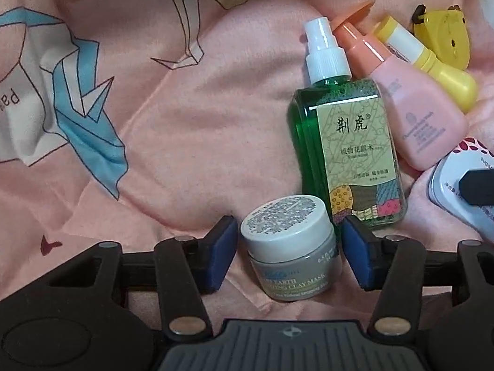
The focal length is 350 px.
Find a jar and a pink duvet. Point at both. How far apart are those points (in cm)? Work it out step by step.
Jar: pixel (288, 234), depth ≈ 12.4 cm
Pink duvet: pixel (124, 112), depth ≈ 15.2 cm
Offset in the image plane ≈ 9.1 cm
Depth offset = 15.2 - 12.4 = 2.8 cm
Distance = sqrt(offset in the image plane^2 + depth offset^2) = sqrt(9.1^2 + 2.8^2) = 9.5 cm
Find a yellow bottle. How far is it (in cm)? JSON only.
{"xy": [457, 82], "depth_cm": 20.3}
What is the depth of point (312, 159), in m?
0.168
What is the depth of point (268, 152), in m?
0.168
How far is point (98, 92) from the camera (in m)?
0.145
